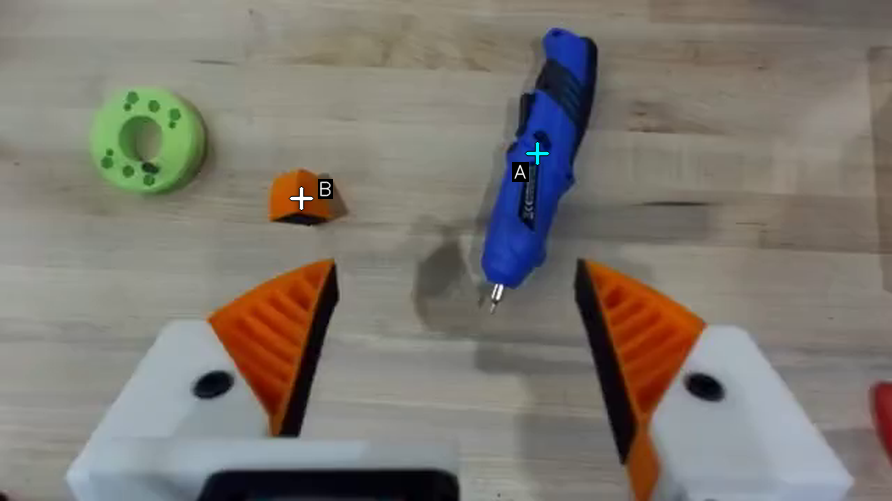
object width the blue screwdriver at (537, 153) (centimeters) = 5.3
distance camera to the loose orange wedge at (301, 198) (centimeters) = 36.3
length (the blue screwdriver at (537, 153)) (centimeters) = 20.1
